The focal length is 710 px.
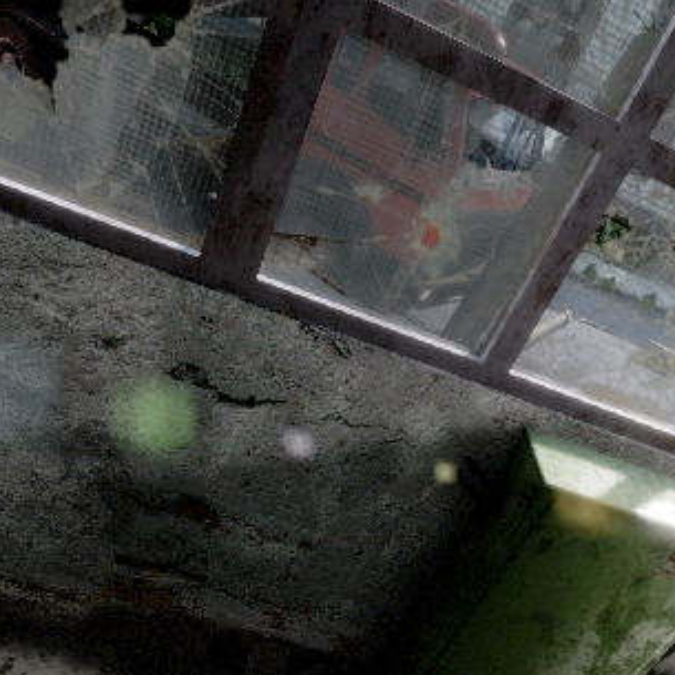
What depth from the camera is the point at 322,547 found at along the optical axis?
401 centimetres

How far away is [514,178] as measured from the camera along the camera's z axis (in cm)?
981

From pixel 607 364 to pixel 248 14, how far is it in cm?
870

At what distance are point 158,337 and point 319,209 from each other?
21.6 feet

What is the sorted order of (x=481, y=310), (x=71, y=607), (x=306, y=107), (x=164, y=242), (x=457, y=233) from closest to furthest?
(x=306, y=107) → (x=164, y=242) → (x=71, y=607) → (x=457, y=233) → (x=481, y=310)

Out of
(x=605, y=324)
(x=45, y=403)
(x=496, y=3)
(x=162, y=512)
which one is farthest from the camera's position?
(x=496, y=3)

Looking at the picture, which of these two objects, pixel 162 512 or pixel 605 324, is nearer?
pixel 162 512

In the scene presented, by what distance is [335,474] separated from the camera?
377 cm

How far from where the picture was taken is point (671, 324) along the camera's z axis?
18.0 meters

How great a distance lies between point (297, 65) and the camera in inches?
116

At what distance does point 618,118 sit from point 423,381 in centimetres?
141

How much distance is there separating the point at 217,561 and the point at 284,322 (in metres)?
1.60

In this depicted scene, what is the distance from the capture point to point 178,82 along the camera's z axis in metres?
11.1

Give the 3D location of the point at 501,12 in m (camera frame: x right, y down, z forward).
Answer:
(5.36, -10.17, 24.64)

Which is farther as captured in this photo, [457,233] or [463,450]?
[457,233]

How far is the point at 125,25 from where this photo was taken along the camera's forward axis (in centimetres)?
1261

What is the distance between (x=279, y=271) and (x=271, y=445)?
6.30 m

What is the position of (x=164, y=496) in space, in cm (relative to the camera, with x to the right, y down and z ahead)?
(-94, 89, 385)

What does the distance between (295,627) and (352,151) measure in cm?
601

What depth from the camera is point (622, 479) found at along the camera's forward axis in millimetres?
3508

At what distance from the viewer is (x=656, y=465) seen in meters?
3.73

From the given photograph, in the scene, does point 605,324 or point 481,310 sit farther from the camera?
point 605,324

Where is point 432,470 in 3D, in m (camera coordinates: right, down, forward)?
(0.52, 0.73, 3.75)
